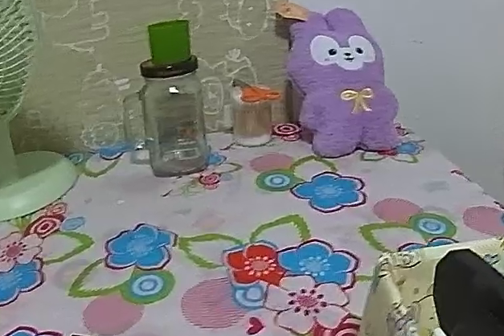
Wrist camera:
breadth of the purple plush @ (333, 63):
5 inches
distance camera to the purple plush @ (333, 63):
25 inches
